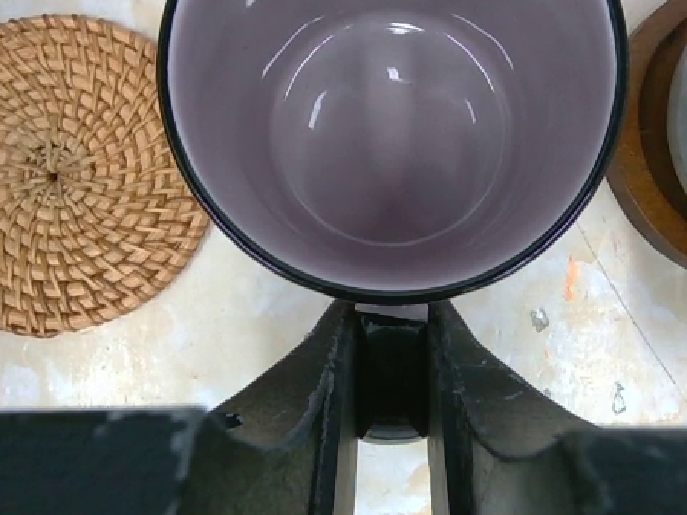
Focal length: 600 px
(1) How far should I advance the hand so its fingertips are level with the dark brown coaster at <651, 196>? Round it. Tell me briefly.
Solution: Approximately 0.06 m.
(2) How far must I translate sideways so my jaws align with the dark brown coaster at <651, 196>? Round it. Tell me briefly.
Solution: 0.08 m to the right, more or less.
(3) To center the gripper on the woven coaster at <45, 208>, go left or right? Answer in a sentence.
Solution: It's left for the woven coaster at <45, 208>.
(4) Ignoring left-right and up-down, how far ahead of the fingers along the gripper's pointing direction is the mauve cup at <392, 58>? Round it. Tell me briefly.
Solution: 0.05 m.
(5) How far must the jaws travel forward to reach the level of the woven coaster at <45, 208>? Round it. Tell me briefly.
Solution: Looks like 0.05 m.
